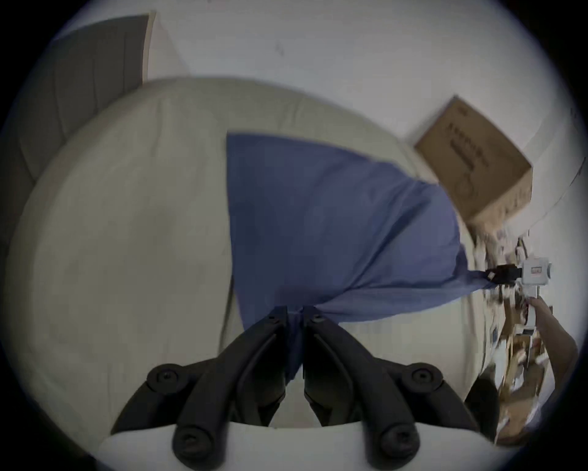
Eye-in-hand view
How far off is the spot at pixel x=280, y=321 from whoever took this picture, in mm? Estimated at 84 mm.
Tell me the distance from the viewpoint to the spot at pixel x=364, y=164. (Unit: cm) It's 27.8 cm away.
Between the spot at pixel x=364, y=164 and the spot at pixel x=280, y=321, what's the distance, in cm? About 29.2 cm.
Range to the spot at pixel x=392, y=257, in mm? It's about 186 mm away.
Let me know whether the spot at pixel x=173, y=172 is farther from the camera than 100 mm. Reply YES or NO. YES
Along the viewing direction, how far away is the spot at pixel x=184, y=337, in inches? 3.9 in.
